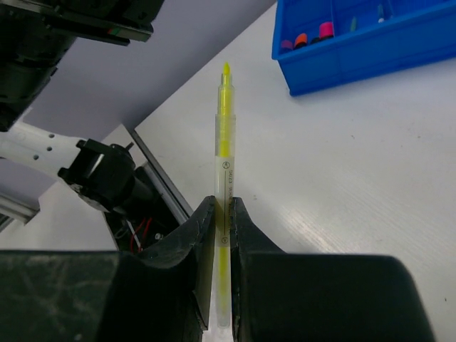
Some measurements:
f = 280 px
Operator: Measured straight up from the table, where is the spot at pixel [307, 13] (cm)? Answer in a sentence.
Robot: It's 3.9 cm up.
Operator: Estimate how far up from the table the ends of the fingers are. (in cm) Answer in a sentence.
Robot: I'd estimate 20.8 cm.
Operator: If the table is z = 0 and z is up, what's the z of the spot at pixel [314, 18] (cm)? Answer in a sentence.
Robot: Its height is 2.5 cm.
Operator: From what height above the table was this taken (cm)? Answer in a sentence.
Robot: It's 32.4 cm up.
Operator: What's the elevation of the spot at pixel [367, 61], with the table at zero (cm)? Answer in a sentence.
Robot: It's 3.2 cm up.
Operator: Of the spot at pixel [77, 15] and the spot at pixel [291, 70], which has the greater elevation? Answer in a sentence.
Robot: The spot at pixel [77, 15] is higher.
